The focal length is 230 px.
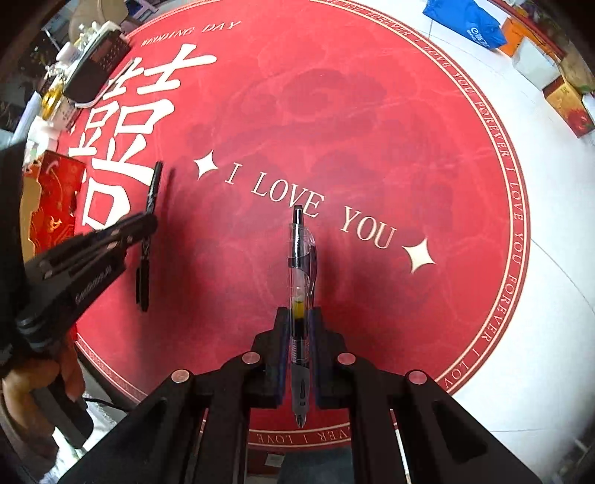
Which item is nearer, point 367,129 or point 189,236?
point 367,129

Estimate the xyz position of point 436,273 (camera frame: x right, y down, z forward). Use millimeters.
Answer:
(106, 15, 156)

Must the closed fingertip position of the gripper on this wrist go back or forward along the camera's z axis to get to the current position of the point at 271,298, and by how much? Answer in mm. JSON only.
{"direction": "forward", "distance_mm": 45}

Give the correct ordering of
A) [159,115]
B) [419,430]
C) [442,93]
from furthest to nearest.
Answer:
[159,115] → [442,93] → [419,430]

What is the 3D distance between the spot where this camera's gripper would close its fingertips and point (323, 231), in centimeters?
6.9

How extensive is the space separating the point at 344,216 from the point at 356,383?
0.127 meters

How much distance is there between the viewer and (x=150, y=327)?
19.5 cm

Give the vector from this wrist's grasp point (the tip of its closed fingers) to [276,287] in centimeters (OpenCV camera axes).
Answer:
(-1.9, -1.1, 4.5)

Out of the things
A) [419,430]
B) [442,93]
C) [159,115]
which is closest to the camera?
[419,430]

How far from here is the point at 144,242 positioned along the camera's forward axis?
16.7cm

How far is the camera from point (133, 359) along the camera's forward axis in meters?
0.201

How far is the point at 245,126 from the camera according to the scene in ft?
0.584

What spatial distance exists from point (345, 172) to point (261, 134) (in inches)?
3.14

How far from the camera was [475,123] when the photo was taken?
0.146m

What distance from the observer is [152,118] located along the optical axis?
0.647ft

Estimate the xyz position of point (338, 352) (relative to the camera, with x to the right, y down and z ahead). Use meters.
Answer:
(0.014, 0.037, 0.079)

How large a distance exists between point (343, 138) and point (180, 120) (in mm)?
171

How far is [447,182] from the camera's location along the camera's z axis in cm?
15.3

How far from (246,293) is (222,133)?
14.5 cm

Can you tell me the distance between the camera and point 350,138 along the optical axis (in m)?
0.165

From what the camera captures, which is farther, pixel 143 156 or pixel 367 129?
pixel 143 156

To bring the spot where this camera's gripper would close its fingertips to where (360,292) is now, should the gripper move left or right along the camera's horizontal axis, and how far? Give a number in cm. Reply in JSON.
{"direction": "right", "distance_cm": 4.4}

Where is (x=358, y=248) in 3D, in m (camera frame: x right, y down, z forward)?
(0.043, -0.005, 0.165)

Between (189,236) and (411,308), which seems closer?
(411,308)

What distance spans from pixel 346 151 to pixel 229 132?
0.106 meters

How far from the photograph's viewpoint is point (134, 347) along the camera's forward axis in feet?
0.657

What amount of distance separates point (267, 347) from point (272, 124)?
0.174m
